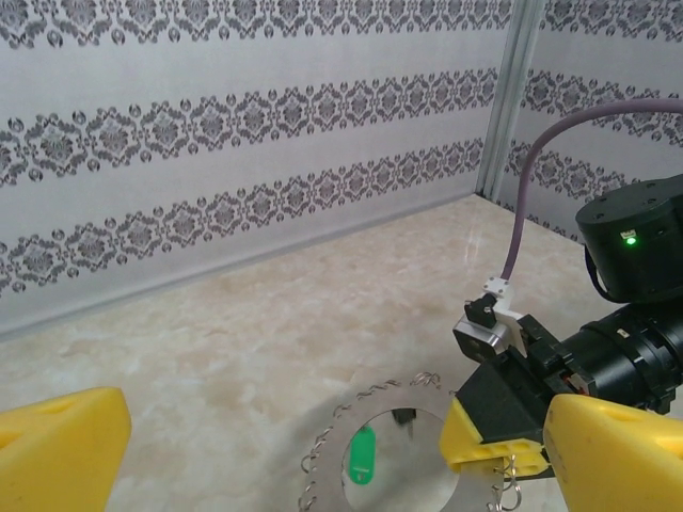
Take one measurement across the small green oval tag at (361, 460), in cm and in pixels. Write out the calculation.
Physical size: about 4.9 cm
Edge pixels: (361, 428), (361, 484)
Size in the image = 484 - 428 = 56 px
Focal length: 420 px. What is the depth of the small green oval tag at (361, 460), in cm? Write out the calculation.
Depth = focal length * physical size / size in the image = 420 * 4.9 / 56 = 36.8 cm
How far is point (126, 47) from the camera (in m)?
0.47
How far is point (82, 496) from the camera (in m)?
0.08
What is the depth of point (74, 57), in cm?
44.5
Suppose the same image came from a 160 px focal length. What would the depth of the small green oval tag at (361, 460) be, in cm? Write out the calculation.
Depth = focal length * physical size / size in the image = 160 * 4.9 / 56 = 14.0 cm
